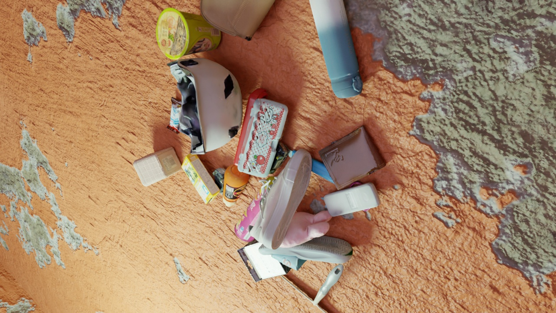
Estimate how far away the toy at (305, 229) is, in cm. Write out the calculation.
Opposite edges: (279, 246), (331, 216)
Actual size across the view ≈ 14.6 cm
Apparent size = √((331 - 279)² + (246 - 216)²) = 60 px
Focal length ≈ 400 px
Distance = focal length · actual size / apparent size = 400 · 14.6 / 60 = 97.3 cm
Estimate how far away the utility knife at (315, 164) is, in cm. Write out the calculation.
Opposite edges: (288, 154), (333, 181)
Actual size across the view ≈ 12.6 cm
Apparent size = √((333 - 288)² + (181 - 154)²) = 52 px
Distance = focal length · actual size / apparent size = 400 · 12.6 / 52 = 96.9 cm
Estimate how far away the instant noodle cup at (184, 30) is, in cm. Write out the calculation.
Opposite edges: (155, 33), (221, 33)
Actual size across the view ≈ 15.5 cm
Apparent size = 221 - 155 = 66 px
Distance = focal length · actual size / apparent size = 400 · 15.5 / 66 = 93.9 cm
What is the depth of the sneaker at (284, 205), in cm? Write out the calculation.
Opposite edges: (305, 149), (260, 243)
Actual size across the view ≈ 24.2 cm
Apparent size = √((305 - 260)² + (243 - 149)²) = 104 px
Distance = focal length · actual size / apparent size = 400 · 24.2 / 104 = 93.1 cm
